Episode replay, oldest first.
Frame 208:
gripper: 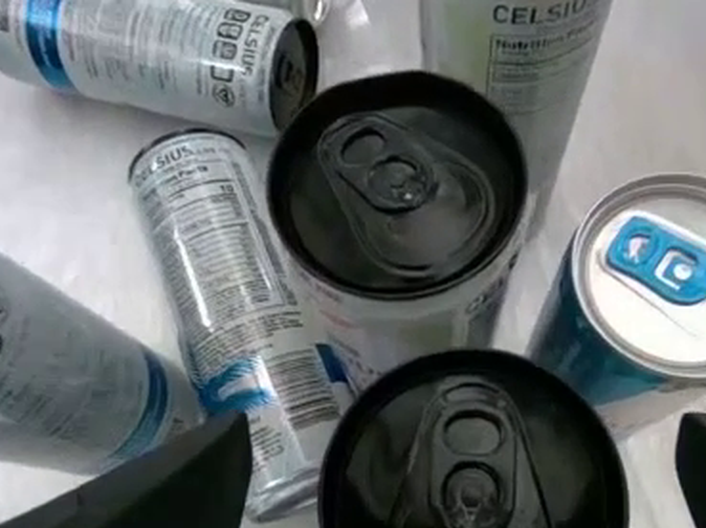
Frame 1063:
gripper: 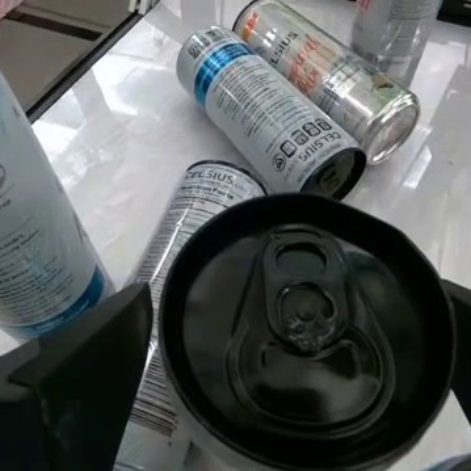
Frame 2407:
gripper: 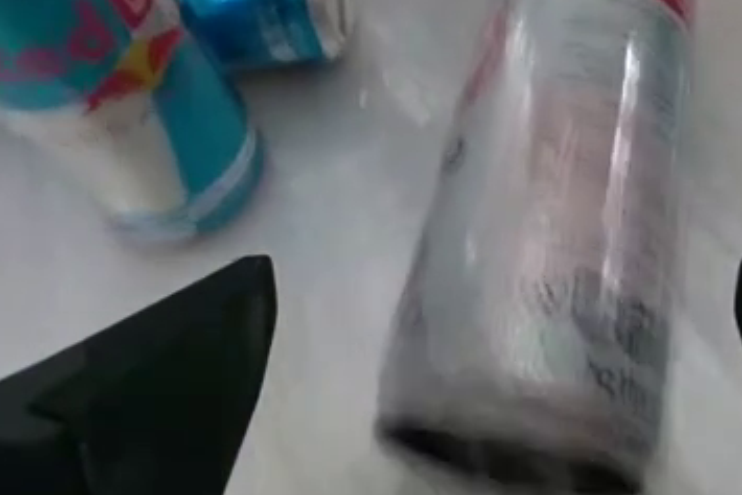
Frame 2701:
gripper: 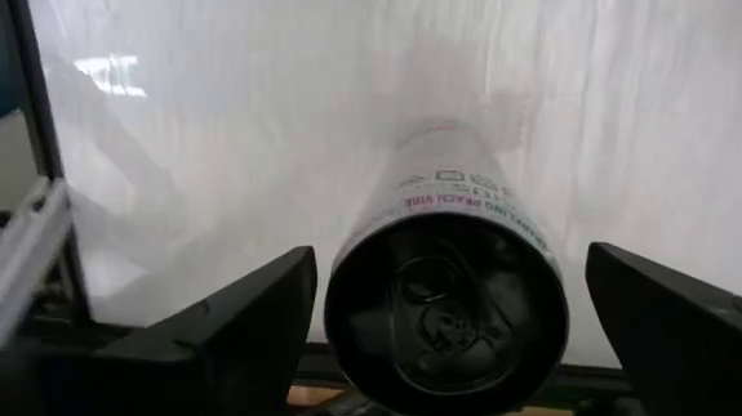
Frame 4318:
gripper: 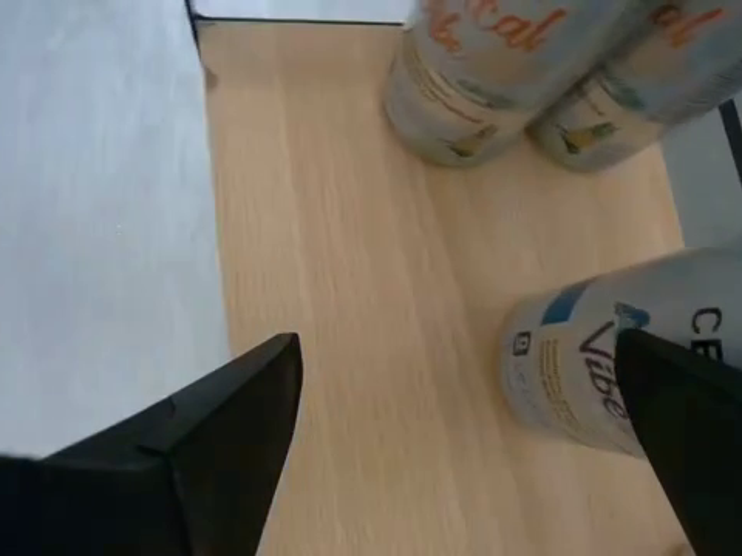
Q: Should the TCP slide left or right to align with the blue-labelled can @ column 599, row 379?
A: right
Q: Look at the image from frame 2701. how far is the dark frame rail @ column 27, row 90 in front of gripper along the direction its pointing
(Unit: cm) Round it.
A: 15
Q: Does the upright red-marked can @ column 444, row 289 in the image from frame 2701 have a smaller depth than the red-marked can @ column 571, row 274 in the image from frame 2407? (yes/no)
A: yes
